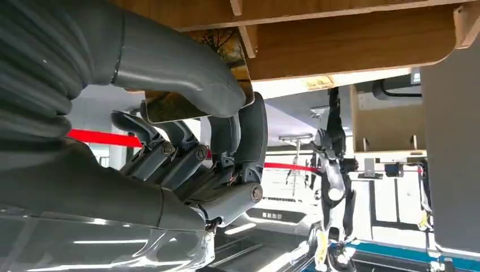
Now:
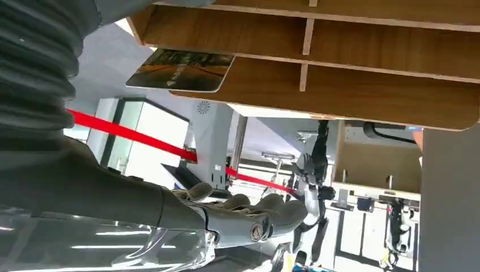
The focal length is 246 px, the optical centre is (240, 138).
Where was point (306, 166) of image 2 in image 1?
[323, 142]
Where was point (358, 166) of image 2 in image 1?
[378, 132]
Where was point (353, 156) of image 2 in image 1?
[371, 122]
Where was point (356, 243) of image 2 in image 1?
[392, 210]
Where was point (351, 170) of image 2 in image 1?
[372, 138]
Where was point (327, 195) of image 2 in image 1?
[350, 167]
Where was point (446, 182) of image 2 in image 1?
[449, 129]
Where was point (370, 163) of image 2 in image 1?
[390, 127]
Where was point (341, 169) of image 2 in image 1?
[360, 139]
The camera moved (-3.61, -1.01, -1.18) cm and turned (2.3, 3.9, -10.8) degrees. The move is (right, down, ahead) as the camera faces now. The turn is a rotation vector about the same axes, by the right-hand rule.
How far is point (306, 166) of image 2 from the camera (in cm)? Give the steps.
In image 1: (323, 142)
Lens distortion: small
Corrected for the turn = (323, 142) rotated by (-2.3, -3.9, 10.8) degrees = (302, 165)
Parallax in x = 302 - 306 = -4 px, too small to triangulate
Estimated depth ~ 190.6 cm
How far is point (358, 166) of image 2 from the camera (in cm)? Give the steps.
In image 1: (378, 132)
Lens distortion: small
Corrected for the turn = (378, 132) rotated by (-2.3, -3.9, 10.8) degrees = (355, 165)
Parallax in x = 355 - 358 = -3 px, too small to triangulate
Estimated depth ~ 249.9 cm
